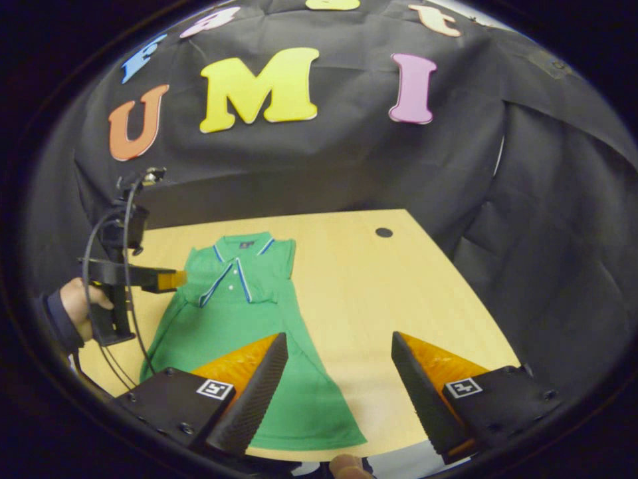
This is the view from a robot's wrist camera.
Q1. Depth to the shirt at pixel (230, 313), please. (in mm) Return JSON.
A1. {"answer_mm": 385}

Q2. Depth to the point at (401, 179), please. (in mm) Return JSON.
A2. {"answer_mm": 666}

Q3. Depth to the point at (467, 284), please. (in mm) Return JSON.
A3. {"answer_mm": 430}

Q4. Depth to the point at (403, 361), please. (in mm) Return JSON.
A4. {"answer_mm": 104}

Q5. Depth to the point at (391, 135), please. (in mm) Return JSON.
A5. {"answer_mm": 557}

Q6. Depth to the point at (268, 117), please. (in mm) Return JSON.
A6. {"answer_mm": 511}

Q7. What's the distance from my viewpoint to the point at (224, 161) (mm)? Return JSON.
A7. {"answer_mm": 579}

